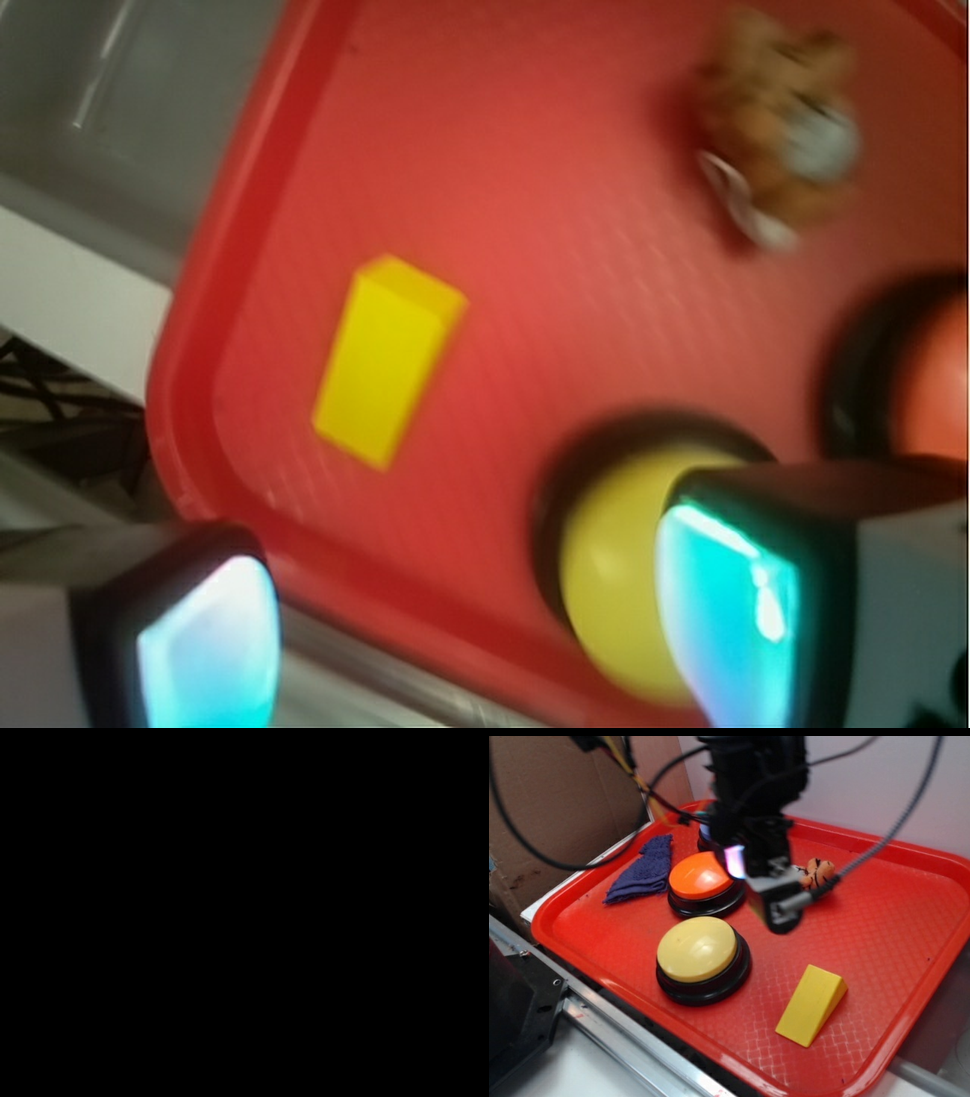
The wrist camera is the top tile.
How long is the wedge at pixel 386,356 in actual size? (Unit: centimetres) Just the number.
Answer: 6.5
How wide is the wedge at pixel 386,356, for grasping purposes? (Unit: centimetres) Just the number.
Answer: 3.2
Which of these is closer to the viewer: the yellow button at pixel 628,584 or the wedge at pixel 386,356?
Answer: yellow button
What's the 3D distance the yellow button at pixel 628,584 to the wedge at pixel 386,356? (Unit: centimetres) Just the number.
Answer: 9.3
